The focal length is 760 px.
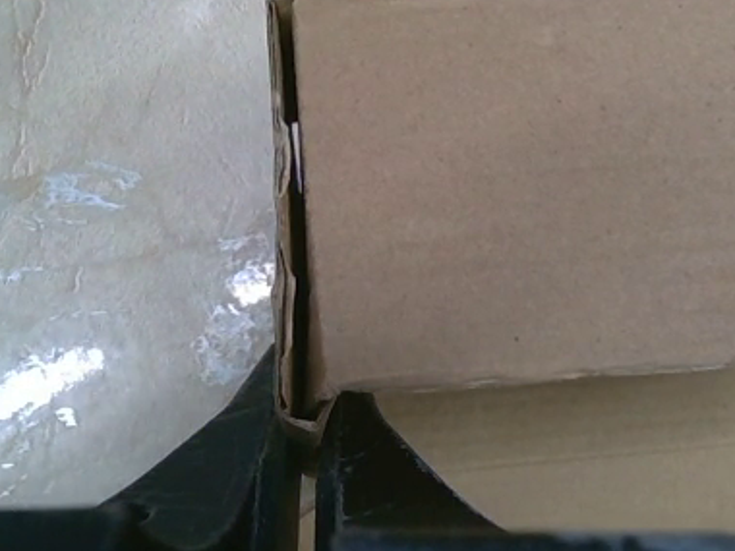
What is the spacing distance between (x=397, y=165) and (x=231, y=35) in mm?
121

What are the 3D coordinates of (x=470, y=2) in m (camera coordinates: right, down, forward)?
(0.015, -0.038, 0.104)

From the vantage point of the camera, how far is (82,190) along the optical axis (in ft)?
0.630

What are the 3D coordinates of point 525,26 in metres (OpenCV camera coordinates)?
(0.022, -0.035, 0.103)

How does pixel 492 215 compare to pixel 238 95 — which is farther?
pixel 238 95

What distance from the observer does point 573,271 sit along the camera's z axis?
0.309 ft

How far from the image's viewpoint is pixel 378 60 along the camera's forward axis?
10.2 centimetres

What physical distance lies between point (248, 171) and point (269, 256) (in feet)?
0.076

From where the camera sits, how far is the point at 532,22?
10.3 cm

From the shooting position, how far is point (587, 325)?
9.2cm

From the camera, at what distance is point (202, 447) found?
0.308ft

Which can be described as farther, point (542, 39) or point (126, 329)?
point (126, 329)

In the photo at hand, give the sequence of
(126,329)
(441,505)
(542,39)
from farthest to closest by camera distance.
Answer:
(126,329) → (542,39) → (441,505)

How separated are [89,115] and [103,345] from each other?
0.060 metres

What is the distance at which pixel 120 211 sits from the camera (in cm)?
19.3

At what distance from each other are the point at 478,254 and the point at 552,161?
0.016 m

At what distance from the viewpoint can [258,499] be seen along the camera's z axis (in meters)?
0.079

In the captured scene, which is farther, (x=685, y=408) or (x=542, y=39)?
(x=685, y=408)

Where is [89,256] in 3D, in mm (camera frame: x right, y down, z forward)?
(-71, -5, 191)

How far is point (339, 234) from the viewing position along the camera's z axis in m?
0.096

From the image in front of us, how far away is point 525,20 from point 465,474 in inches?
4.61

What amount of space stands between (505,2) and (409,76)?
0.018 m

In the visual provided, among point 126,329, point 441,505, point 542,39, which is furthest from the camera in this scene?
point 126,329
